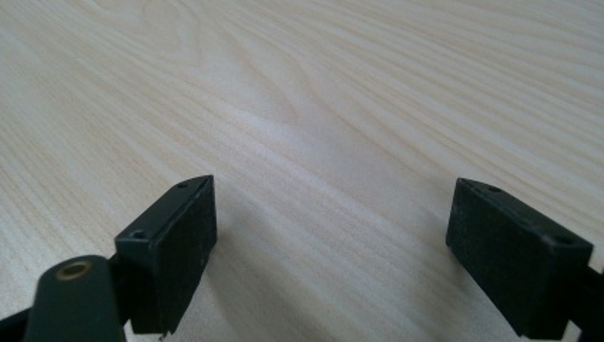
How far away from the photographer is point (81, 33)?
15.4cm

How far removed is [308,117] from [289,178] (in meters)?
0.030

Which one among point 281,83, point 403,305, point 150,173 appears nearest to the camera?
point 403,305

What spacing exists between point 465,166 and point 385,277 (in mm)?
55

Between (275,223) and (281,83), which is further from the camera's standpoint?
(281,83)

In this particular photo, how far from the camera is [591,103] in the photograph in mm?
134

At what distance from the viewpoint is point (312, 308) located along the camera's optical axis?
9.6 centimetres

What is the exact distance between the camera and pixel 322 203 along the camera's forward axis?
113 mm

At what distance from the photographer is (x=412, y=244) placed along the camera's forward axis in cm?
10.5

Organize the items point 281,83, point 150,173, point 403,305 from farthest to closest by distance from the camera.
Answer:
point 281,83
point 150,173
point 403,305

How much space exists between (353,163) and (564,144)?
8.7 cm

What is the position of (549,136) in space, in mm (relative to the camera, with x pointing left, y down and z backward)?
(-102, -14, -126)

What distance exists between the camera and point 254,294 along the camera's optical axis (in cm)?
9.7

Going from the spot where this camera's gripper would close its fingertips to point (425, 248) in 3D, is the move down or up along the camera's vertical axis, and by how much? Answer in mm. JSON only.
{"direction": "down", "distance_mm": 20}

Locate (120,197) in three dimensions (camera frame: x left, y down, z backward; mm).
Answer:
(66, 10, -112)

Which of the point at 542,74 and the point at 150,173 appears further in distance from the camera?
the point at 542,74

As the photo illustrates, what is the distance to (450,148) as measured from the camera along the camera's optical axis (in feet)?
0.406

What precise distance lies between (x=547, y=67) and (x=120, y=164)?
0.633ft

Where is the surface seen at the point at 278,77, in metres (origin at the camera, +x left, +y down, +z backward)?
(0.010, -0.042, -0.141)

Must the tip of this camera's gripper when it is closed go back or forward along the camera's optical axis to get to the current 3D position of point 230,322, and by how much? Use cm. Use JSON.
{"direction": "back", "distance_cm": 1.9}

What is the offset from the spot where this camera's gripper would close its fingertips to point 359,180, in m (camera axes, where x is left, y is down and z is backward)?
(-0.013, -0.003, -0.005)

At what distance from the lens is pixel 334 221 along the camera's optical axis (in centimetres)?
10.9

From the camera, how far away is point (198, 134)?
0.126 meters

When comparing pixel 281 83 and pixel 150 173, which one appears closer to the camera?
pixel 150 173

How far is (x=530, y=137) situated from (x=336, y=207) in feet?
0.285

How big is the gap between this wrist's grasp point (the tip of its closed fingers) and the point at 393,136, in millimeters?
38

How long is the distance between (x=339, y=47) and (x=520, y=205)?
0.109 m
